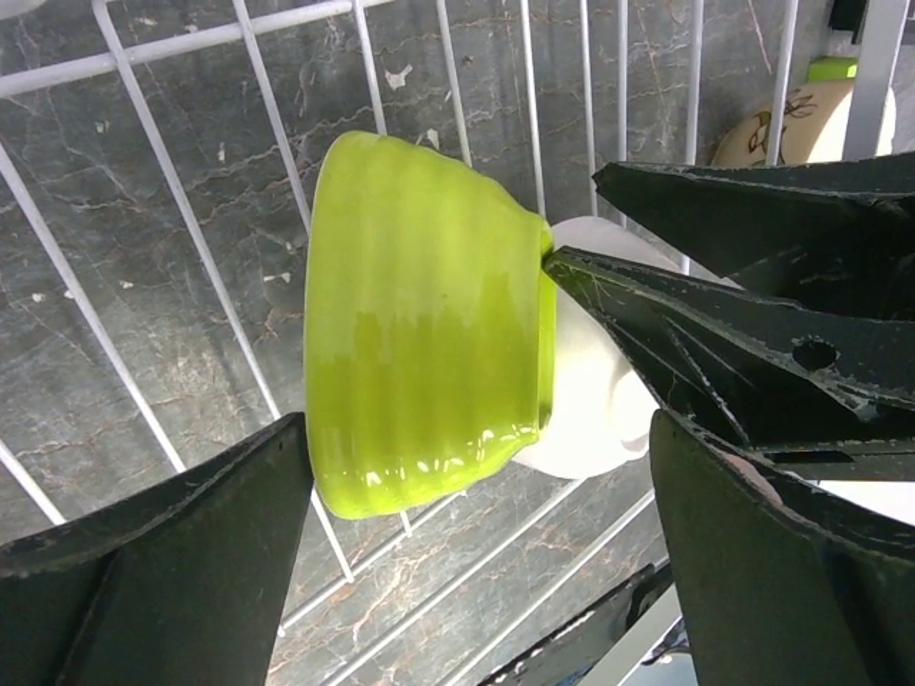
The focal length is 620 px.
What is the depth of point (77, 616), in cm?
6.3
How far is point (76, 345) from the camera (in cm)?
17.0
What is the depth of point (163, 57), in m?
0.159
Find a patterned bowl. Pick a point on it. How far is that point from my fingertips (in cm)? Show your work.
Where the fingertips would meet: at (479, 422), depth ≈ 14.9 cm
Patterned bowl: at (429, 286), depth ≈ 14.0 cm
Ahead = object depth - fingertip depth = 14.0 - 14.9 = -0.9 cm
Right of the fingertips ≈ -1.1 cm
Down from the fingertips ≈ -3.2 cm
Distance = √(ahead² + right² + down²) = √((-0.9)² + (-1.1)² + (-3.2)²) = 3.5 cm
